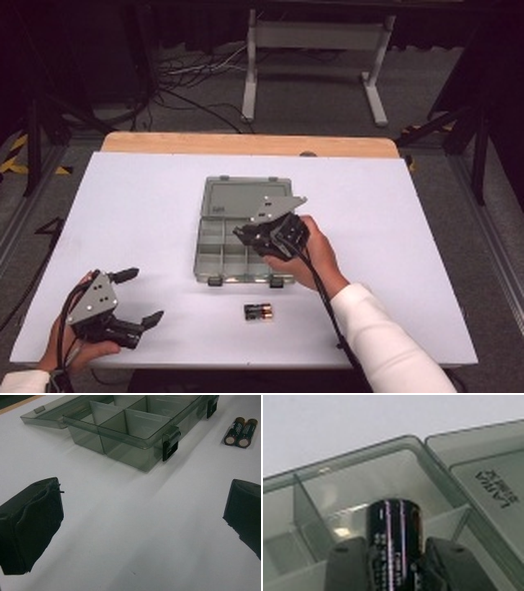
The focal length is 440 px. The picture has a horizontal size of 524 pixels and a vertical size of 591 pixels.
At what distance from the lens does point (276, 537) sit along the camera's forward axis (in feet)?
0.720

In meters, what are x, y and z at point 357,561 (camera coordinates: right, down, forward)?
(-0.008, 0.015, 0.091)

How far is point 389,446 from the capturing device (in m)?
0.222

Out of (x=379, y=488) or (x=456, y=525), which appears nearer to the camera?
(x=456, y=525)

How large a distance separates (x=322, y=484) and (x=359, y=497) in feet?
0.101

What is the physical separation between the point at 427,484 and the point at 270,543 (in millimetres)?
85

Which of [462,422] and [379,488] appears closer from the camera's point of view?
[379,488]

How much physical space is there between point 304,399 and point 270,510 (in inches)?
4.40

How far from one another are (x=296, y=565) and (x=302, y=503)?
36mm

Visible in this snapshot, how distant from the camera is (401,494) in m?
0.255

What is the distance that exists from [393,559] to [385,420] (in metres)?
0.197

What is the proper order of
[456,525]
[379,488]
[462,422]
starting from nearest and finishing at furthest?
[456,525] < [379,488] < [462,422]

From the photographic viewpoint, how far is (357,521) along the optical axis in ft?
0.776

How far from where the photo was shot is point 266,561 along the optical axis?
21.0 cm

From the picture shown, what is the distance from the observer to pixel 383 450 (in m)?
0.220

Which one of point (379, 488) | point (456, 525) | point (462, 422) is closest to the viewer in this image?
point (456, 525)

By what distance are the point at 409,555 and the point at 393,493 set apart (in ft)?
0.478

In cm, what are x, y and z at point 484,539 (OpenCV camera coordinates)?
(4.0, 2.1, 19.6)

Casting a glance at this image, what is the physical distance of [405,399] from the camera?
0.308m

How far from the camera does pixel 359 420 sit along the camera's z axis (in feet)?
0.944

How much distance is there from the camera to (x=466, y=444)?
0.269m

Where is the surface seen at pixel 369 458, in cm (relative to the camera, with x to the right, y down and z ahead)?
(-1.2, -1.6, 21.6)

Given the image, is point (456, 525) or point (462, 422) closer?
point (456, 525)
